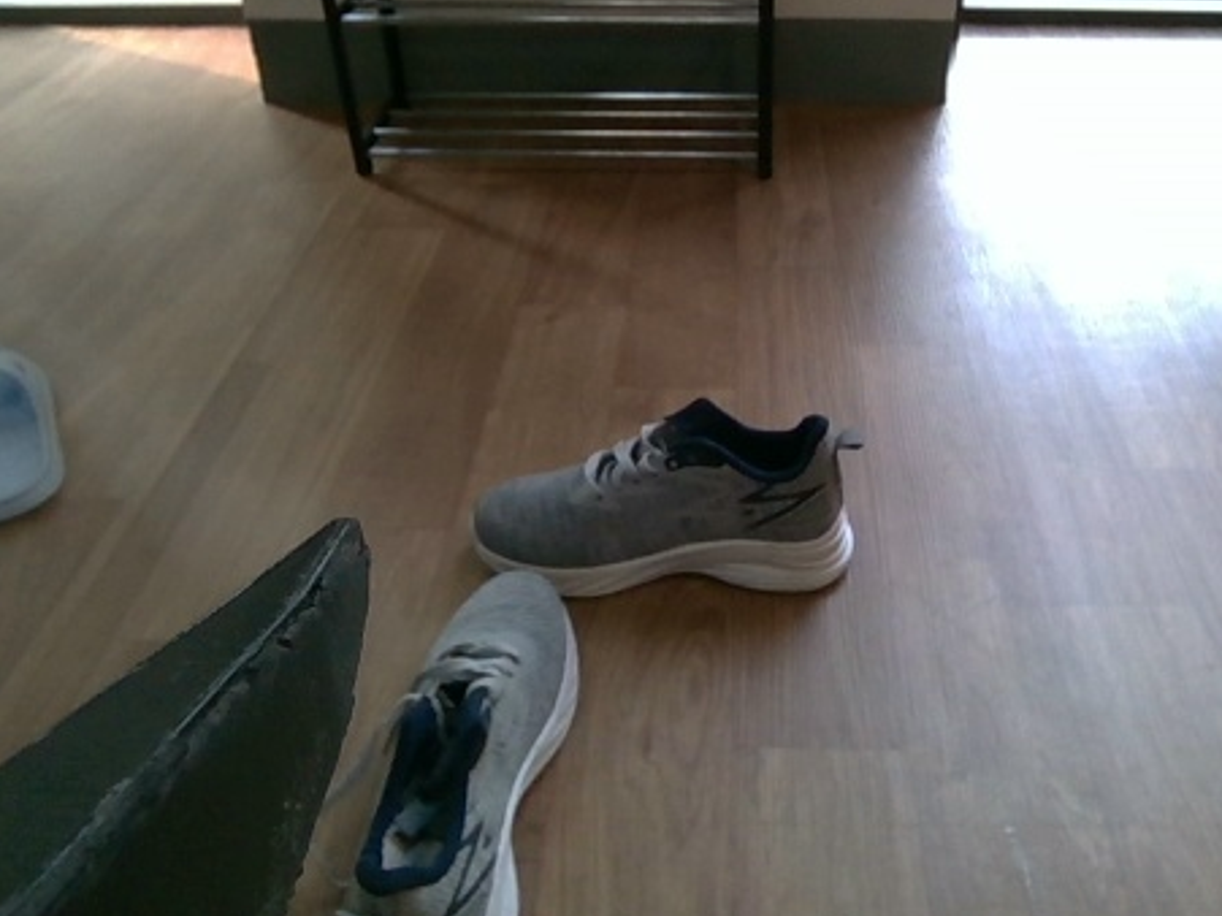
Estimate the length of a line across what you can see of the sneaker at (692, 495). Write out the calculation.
Physical size ≈ 25.4 cm
Edges: (477, 501), (840, 492)
Apparent size = √((840 − 477)² + (501 − 492)²) = 363 px
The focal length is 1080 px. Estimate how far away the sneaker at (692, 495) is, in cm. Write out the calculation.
Distance = focal length × physical size / apparent size = 1080 × 25.4 / 363 = 75.6 cm
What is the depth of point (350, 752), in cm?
66.3
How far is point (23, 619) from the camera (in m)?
0.732
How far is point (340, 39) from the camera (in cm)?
134.9
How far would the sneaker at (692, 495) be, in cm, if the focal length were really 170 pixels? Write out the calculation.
Distance = focal length × physical size / apparent size = 170 × 25.4 / 363 = 11.9 cm
